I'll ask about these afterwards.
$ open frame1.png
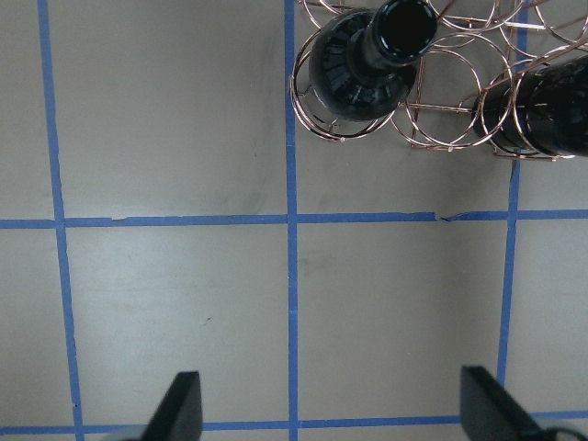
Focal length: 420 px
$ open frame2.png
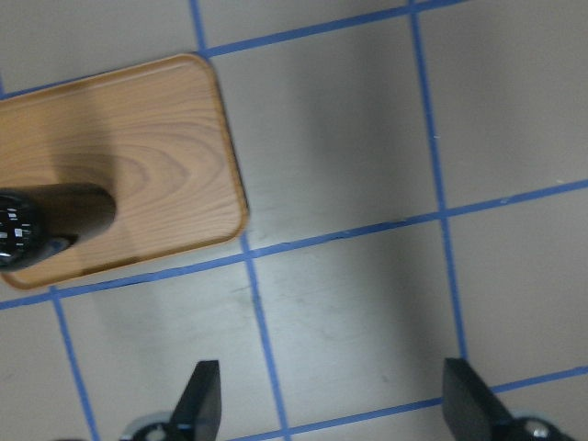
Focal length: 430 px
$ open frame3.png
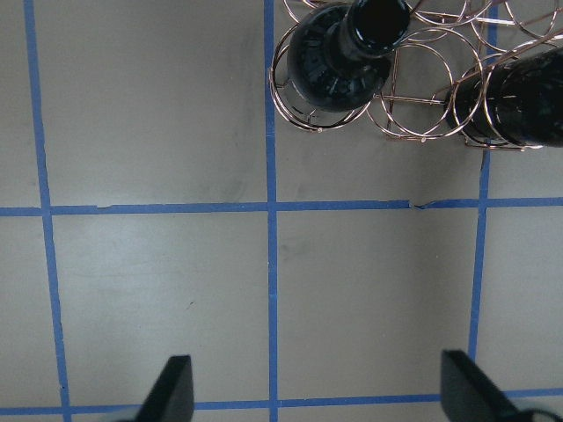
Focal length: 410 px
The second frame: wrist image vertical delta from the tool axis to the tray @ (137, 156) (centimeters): 9.8 up
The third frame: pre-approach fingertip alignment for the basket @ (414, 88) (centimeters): 12.7 right, 16.3 up
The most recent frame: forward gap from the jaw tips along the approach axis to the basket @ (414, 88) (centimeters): 28.8
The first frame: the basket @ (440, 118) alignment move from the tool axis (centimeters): 13.6 right, 13.6 up
